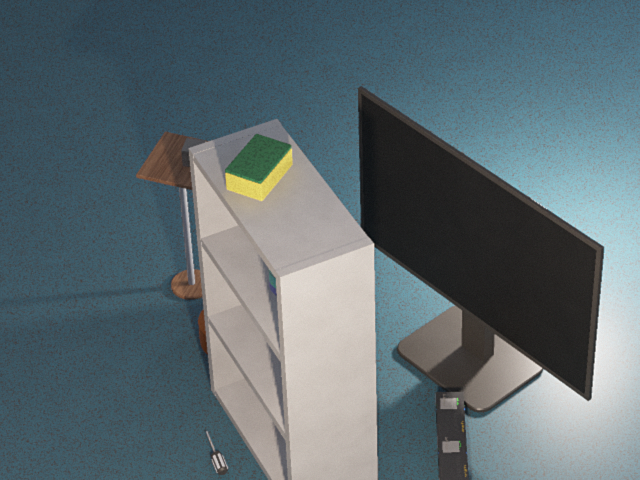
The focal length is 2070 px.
What's the range from the camera to the sponge at (258,167) (feet)?

10.2 ft.

Is the screwdriver at (218,460) less than 7 ft out from the lens? (yes/no)

No.

Give me the depth of the monitor at (478,264). In feet, please.

11.3 ft.

